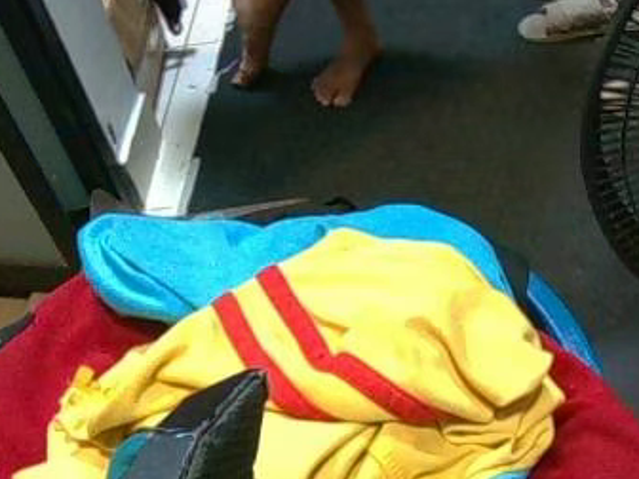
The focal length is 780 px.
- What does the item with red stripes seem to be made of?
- It seems to be made of soft fabric.
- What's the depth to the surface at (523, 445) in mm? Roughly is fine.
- 317 mm
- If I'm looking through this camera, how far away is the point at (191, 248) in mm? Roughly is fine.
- 396 mm
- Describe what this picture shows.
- A pile of colourful clothes sits in the foreground, with a person's bare feet on a dark floor behind it and part of a fan at the right edge.
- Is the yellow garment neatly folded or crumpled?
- It is crumpled in a loose heap.
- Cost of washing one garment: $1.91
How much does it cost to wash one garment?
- Washing one garment costs $1.91.
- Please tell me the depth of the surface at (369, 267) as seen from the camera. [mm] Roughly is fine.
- 354 mm
